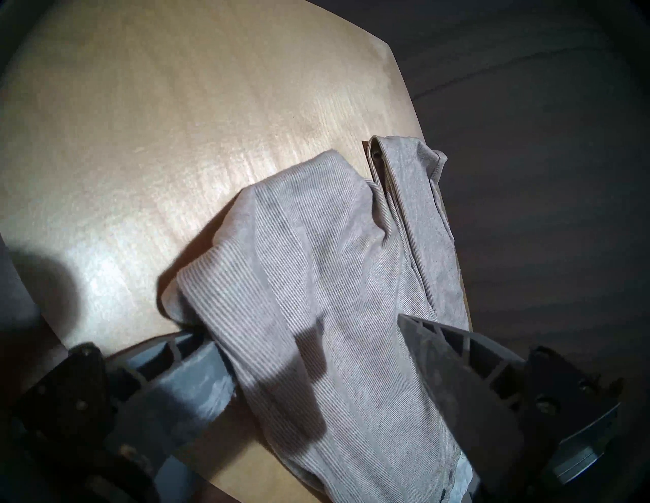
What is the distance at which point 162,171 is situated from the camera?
9.3 centimetres

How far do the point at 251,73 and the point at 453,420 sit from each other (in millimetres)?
195

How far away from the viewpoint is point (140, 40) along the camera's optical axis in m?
0.085

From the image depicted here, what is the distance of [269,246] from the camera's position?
115 mm

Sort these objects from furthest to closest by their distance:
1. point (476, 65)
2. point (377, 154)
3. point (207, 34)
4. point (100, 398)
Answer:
point (476, 65) > point (377, 154) > point (207, 34) > point (100, 398)

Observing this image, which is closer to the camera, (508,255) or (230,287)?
(230,287)

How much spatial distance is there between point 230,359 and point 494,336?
1.541 m

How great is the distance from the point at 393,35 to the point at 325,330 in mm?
1120

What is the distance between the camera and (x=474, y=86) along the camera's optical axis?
2.548 ft

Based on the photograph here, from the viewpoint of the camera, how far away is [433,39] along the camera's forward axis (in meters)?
0.756

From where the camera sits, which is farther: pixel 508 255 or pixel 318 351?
pixel 508 255

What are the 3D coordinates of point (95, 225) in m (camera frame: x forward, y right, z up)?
(0.072, -0.075, 0.008)

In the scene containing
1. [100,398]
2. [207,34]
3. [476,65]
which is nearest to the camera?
[100,398]

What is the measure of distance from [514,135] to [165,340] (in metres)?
1.141

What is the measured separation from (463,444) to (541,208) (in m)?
1.163

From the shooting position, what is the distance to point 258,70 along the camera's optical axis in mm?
143

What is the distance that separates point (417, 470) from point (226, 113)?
34.0 cm

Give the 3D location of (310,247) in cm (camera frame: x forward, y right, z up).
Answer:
(13.8, -0.5, 0.2)

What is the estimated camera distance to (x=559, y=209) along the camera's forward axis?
808 millimetres

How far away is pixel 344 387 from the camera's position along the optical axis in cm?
15.1

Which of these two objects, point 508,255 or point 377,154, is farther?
point 508,255

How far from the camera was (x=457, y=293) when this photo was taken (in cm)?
43.8

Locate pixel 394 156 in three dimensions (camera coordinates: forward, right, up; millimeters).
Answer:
(252, 78, 98)
